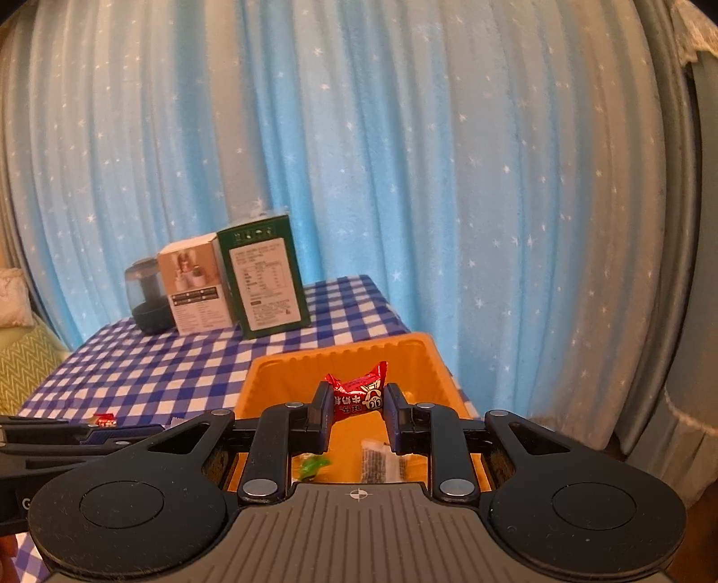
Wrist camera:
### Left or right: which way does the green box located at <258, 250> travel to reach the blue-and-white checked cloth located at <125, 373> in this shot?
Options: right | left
left

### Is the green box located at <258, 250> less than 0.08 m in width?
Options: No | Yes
No

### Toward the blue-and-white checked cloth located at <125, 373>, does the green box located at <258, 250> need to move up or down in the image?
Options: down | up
down

